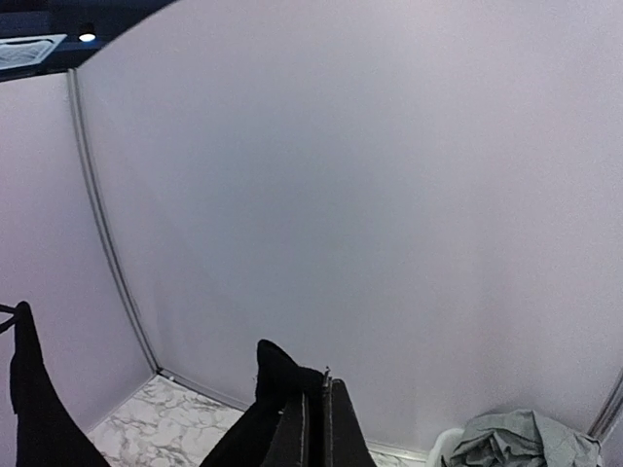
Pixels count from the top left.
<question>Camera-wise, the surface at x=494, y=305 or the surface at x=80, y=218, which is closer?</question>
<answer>The surface at x=494, y=305.</answer>
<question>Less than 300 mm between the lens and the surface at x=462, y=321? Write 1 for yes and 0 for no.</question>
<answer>0</answer>
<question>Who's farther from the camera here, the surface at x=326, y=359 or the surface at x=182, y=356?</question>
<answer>The surface at x=182, y=356.</answer>
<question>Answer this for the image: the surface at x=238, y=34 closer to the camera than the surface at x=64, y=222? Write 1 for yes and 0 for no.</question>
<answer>1</answer>
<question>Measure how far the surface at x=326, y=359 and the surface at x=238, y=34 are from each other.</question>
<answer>590 mm.</answer>
